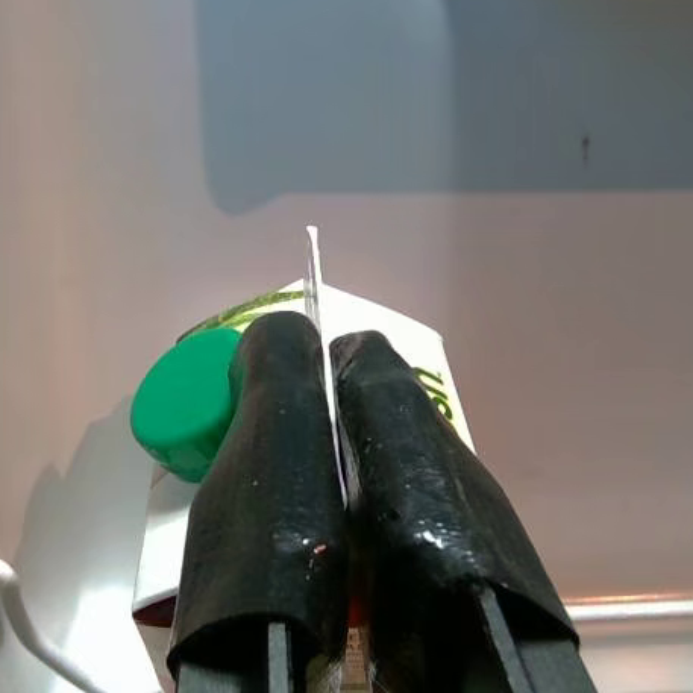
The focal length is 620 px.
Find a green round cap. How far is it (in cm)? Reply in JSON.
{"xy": [184, 398], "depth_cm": 10.6}
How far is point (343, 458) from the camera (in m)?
0.07
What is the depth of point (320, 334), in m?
0.10
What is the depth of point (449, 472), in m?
0.06
